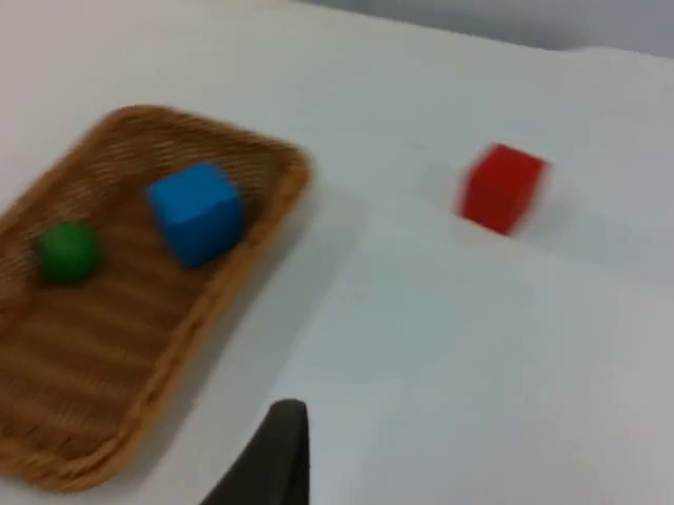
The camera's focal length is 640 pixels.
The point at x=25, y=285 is 2 cm above the table.
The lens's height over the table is 38 cm.
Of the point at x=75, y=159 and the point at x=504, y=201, the point at x=75, y=159 is higher.
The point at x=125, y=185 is 2 cm above the table.
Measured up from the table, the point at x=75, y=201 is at 4 cm.
